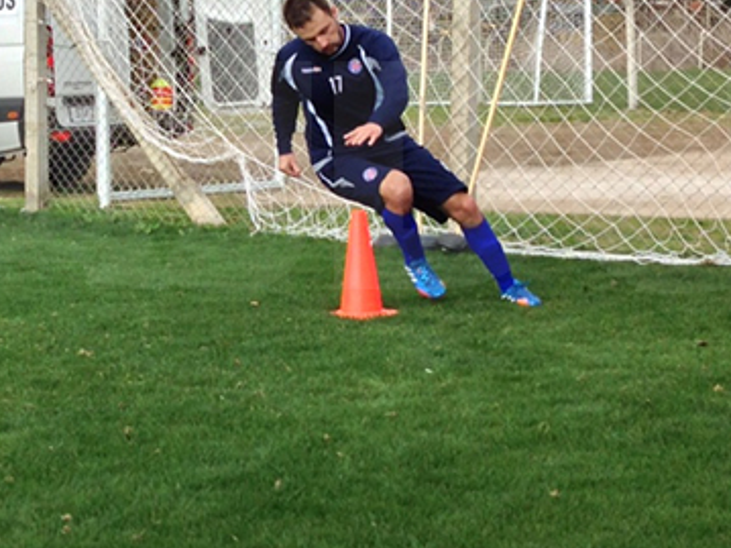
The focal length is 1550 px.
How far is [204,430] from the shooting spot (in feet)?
14.8

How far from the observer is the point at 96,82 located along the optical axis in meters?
10.1

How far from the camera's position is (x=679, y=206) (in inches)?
392

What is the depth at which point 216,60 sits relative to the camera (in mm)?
11877

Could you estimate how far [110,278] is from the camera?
7429 millimetres

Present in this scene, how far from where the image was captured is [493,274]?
260 inches

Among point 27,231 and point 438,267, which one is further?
point 27,231

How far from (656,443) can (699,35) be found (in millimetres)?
4224

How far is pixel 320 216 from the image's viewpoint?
32.0 ft

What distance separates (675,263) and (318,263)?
177 centimetres

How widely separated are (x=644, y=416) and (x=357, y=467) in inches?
37.9

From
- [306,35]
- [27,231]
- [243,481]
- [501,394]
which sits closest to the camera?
[243,481]

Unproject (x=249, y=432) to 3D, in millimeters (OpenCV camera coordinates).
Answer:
(-332, 453, 4467)

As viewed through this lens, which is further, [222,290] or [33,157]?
[33,157]

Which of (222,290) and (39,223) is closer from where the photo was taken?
(222,290)

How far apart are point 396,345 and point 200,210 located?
13.4 ft

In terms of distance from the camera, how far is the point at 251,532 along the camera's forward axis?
3.61 meters

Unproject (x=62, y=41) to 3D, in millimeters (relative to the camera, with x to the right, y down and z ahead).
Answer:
(-2203, -1684, 11132)

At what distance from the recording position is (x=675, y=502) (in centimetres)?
375

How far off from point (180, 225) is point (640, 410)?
528 cm

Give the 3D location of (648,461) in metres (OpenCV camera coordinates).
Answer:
(0.74, 0.49, 4.10)

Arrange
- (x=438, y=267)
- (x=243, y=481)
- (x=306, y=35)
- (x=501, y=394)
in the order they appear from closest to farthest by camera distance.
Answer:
(x=243, y=481)
(x=501, y=394)
(x=306, y=35)
(x=438, y=267)

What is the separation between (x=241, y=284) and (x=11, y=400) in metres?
2.35
